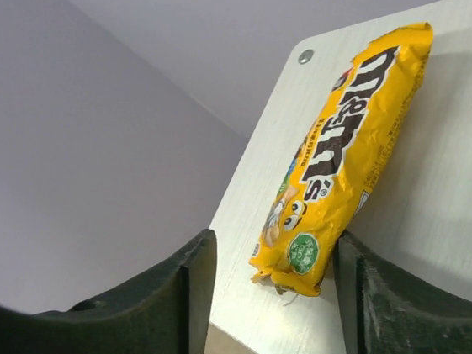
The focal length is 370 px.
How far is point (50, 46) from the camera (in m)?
0.583
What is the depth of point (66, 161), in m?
0.624
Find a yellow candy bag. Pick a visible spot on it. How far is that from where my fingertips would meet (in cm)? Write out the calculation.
Where the fingertips would meet: pixel (274, 235), depth ≈ 15.0 cm
Yellow candy bag: pixel (342, 155), depth ≈ 14.6 cm
Forward = object depth - fingertip depth = 14.6 - 15.0 = -0.4 cm
Right of the fingertips ≈ 2.7 cm
Down from the fingertips ≈ -3.2 cm
Distance = √(forward² + right² + down²) = √((-0.4)² + 2.7² + (-3.2)²) = 4.2 cm
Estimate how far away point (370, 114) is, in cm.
14.8
